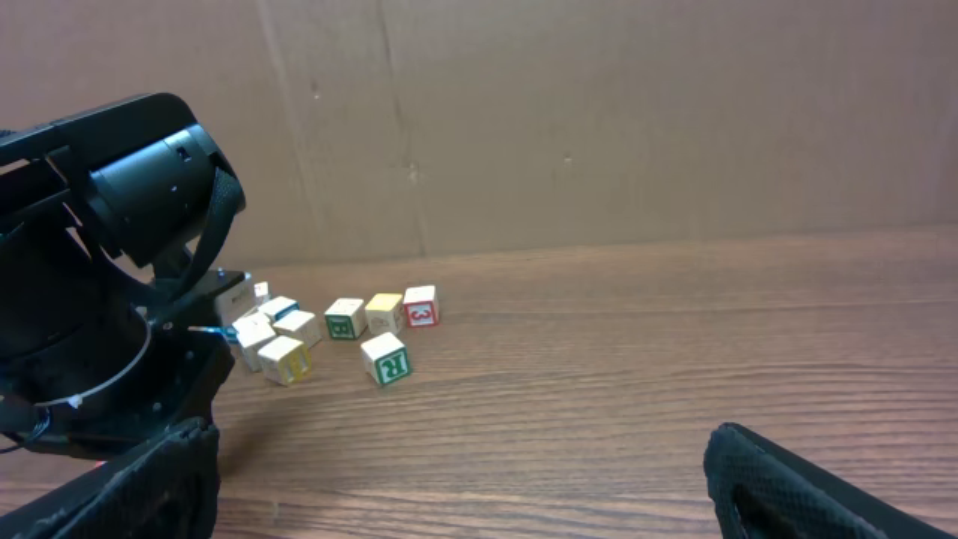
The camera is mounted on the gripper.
### How far the fingers are from the pale printed cube near column 285, row 358?
About 36.9cm

### The distance from the gripper fingertips to the green-lettered cube near column 383, row 349 is what?
About 32.4cm

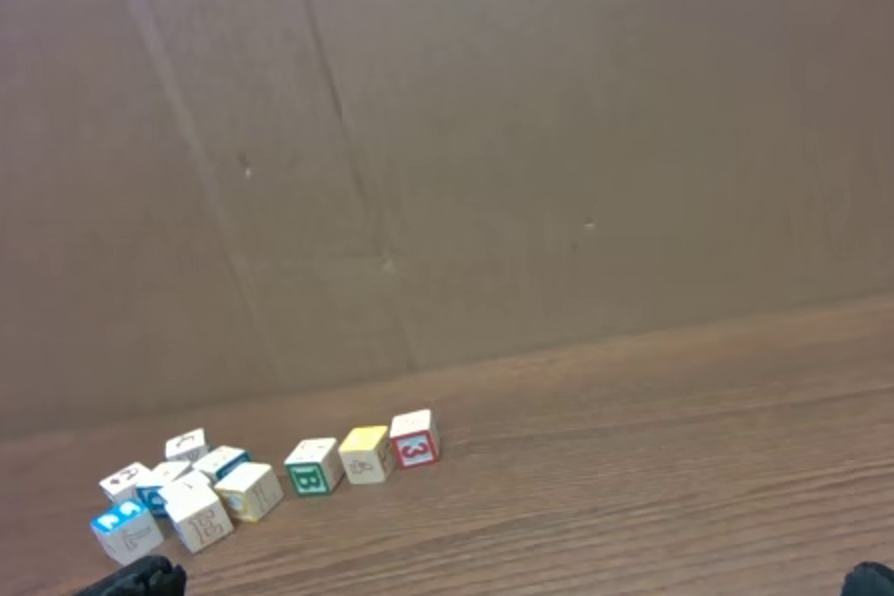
### How far the fingers are from the red-and-white faced cube near column 417, row 441?
About 39.5cm

